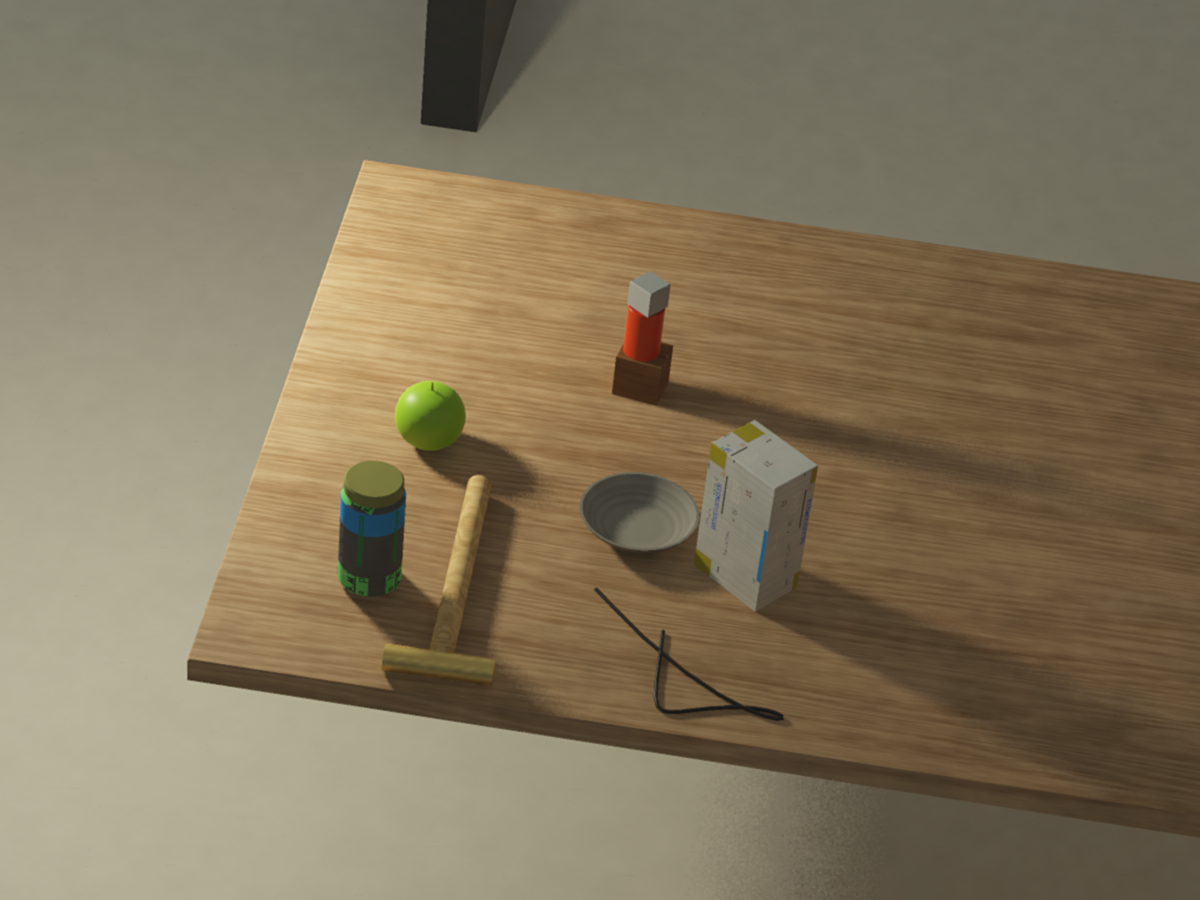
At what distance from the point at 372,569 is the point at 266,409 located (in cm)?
150.7

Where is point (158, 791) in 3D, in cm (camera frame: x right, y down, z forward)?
(-57.1, 44.2, 386.6)

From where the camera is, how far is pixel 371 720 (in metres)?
4.000

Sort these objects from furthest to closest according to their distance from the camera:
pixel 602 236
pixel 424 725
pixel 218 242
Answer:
pixel 218 242, pixel 424 725, pixel 602 236

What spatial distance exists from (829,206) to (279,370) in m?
1.038

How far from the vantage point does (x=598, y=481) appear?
10.452ft

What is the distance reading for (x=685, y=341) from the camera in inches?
135.17

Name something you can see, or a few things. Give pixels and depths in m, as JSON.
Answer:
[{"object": "cylinder", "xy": [643, 335], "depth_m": 3.284}, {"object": "hammer", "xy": [451, 606], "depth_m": 3.013}]

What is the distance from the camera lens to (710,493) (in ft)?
10.047

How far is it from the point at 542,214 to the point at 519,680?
81.3 centimetres

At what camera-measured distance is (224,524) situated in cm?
428.1

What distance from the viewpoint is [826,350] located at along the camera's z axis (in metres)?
3.443

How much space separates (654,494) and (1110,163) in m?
2.253

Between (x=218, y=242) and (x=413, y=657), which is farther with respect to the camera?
(x=218, y=242)

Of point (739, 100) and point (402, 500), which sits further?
point (739, 100)

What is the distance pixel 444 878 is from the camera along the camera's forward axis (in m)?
3.792

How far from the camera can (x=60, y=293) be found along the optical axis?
4.670 metres

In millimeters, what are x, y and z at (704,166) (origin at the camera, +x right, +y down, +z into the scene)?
(178, -484, 5103)
